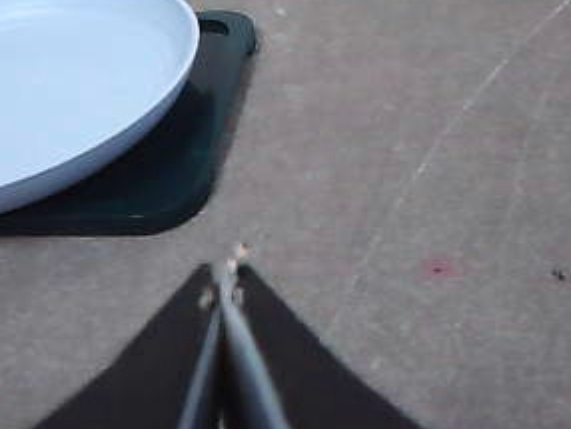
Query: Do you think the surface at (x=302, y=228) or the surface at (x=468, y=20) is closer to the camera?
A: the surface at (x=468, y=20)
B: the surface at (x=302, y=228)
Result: B
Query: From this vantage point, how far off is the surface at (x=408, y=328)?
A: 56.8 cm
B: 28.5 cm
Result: B
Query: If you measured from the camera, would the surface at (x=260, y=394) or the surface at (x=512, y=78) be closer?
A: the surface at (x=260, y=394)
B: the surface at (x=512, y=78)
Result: A
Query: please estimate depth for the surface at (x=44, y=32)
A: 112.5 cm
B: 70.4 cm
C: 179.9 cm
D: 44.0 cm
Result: D
